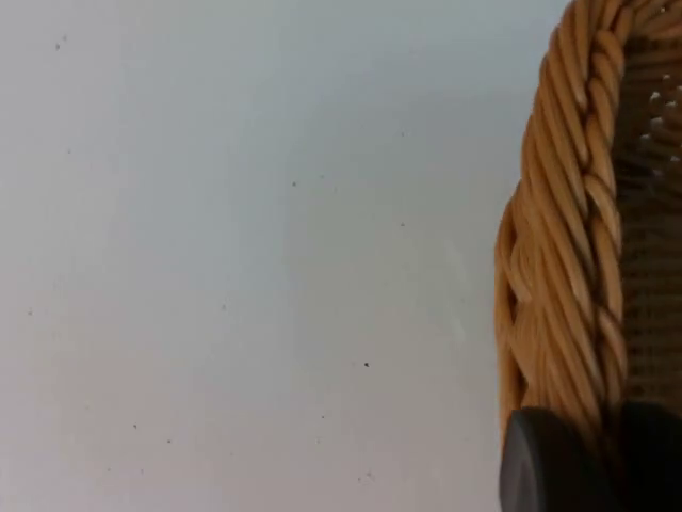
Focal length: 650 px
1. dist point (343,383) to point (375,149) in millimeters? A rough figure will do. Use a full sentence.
The segment joining point (343,383) and point (375,149) has a length of 76 mm.
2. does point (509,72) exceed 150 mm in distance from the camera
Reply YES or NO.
YES
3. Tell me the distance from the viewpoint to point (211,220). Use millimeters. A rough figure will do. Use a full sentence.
The camera depth at point (211,220) is 208 mm.
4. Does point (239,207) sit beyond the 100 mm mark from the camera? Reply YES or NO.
YES
